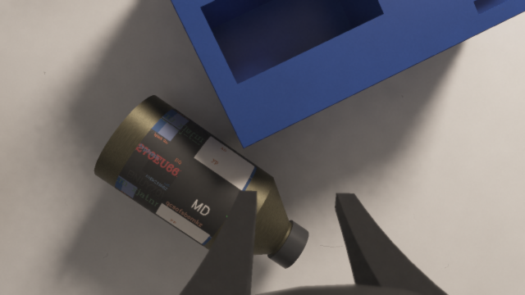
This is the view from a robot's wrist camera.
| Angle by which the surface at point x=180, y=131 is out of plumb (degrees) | 41 |
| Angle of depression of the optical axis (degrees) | 85 |
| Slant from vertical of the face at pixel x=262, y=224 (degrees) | 53 |
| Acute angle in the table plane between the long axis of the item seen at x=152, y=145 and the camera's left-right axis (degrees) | 35 |
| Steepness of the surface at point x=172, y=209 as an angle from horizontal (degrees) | 32 |
